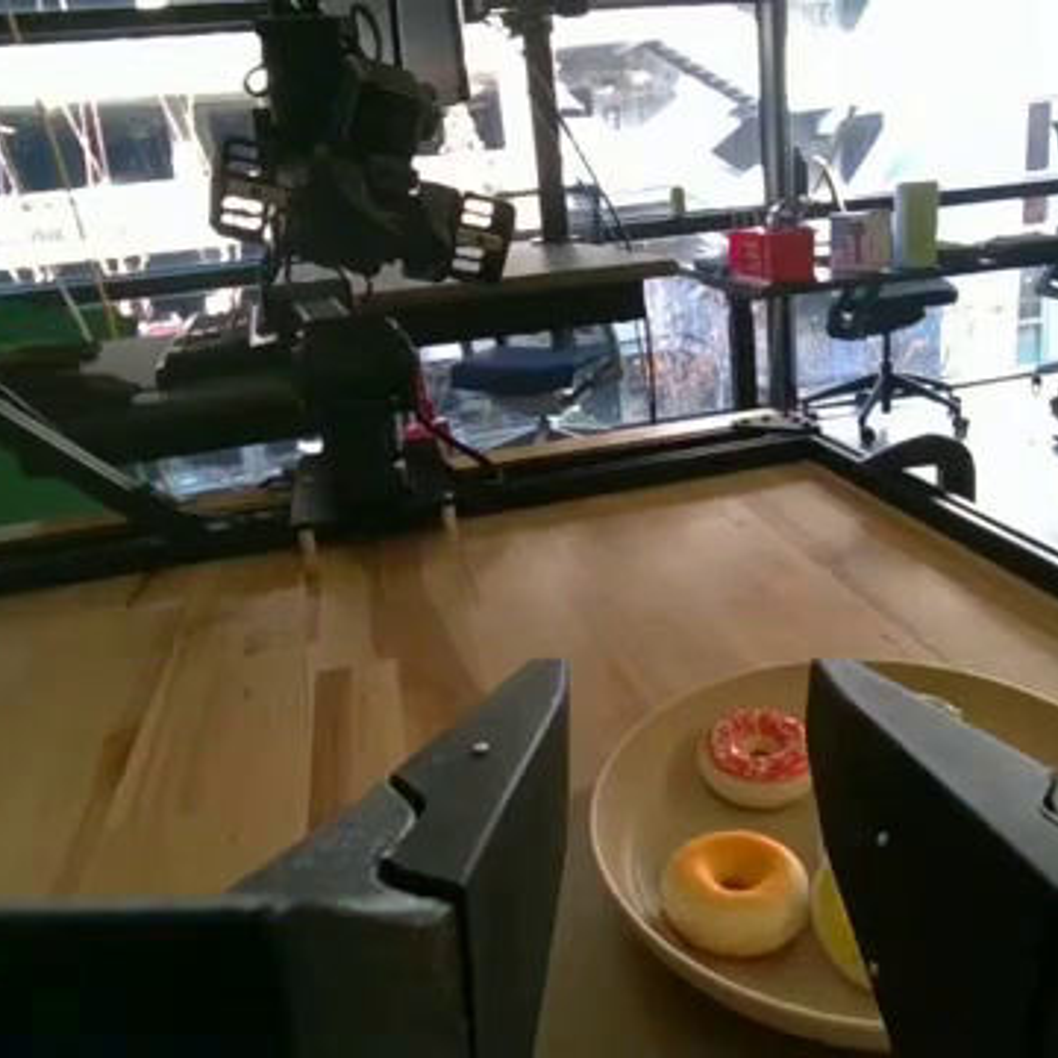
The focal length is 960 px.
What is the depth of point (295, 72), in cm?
58.0
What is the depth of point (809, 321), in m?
3.552
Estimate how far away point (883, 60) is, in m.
3.542
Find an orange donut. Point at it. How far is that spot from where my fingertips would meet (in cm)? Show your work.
Where the fingertips would meet: at (697, 695), depth: about 10.9 cm
Orange donut: at (736, 886), depth: about 30.9 cm
Ahead = object depth - fingertip depth = 30.9 - 10.9 = 20.0 cm
Right of the fingertips: about 3.2 cm
Down from the fingertips: about 9.6 cm
Total distance = sqrt(ahead^2 + right^2 + down^2) = sqrt(20.0^2 + 3.2^2 + 9.6^2) = 22.4 cm
